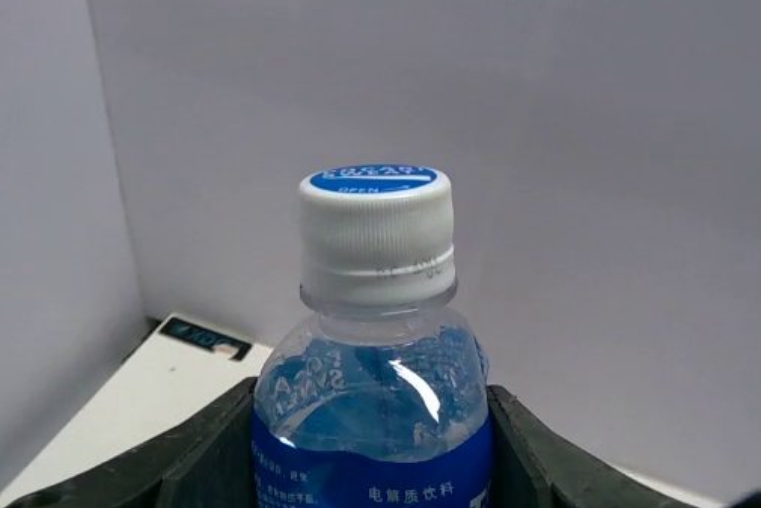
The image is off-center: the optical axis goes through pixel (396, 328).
Quick one: the bottle relative to the gripper fingertips, in cm, axes x right, y down, z forward?
(0.1, 0.3, -4.1)
Where does the blue label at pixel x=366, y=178 lie, in cm, relative to the point between the gripper's closed fingertips? Use camera axes x right, y down, z forward.
(0.0, -4.6, -3.5)
